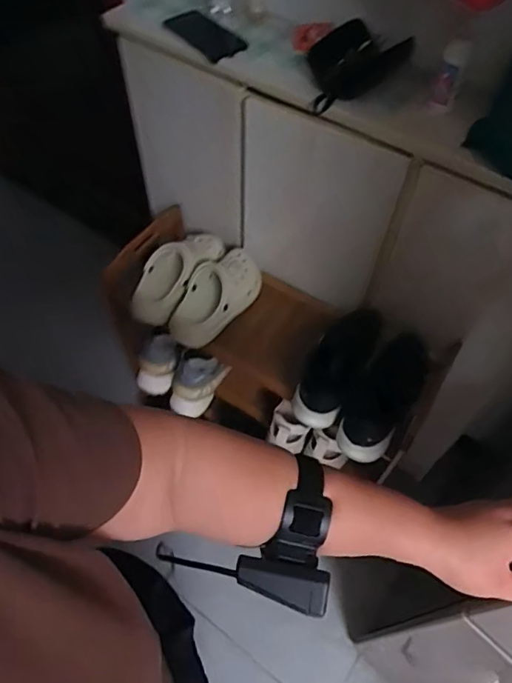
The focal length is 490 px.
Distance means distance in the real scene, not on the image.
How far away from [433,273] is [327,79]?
369 millimetres

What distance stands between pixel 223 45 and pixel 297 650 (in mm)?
1229

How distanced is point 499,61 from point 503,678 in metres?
1.17

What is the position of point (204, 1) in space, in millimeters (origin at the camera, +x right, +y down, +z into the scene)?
(-80, -529, 769)

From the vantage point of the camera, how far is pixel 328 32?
74.7 cm

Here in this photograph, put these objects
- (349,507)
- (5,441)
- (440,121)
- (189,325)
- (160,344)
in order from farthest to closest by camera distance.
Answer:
(160,344), (189,325), (440,121), (349,507), (5,441)

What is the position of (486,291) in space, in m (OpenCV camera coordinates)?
(0.402, -0.087, 0.862)

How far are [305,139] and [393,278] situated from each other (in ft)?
0.95

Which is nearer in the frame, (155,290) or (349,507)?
(349,507)

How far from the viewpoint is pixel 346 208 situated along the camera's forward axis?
0.94m

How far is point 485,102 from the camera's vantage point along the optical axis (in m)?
0.69

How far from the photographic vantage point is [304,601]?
36.0 centimetres

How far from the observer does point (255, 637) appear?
3.805ft

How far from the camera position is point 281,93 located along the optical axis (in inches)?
29.31

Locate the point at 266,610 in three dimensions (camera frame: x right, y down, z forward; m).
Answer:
(0.025, 0.637, 1.170)

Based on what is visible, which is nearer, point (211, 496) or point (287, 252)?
point (211, 496)

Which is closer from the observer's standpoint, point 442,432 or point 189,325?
point 189,325

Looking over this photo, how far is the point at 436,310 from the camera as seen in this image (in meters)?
0.92

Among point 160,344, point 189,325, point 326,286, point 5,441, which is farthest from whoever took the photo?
point 326,286

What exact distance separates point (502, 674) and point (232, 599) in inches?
23.74

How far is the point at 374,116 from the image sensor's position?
2.400ft

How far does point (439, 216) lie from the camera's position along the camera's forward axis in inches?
30.75

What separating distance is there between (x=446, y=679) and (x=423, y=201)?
1.04 meters
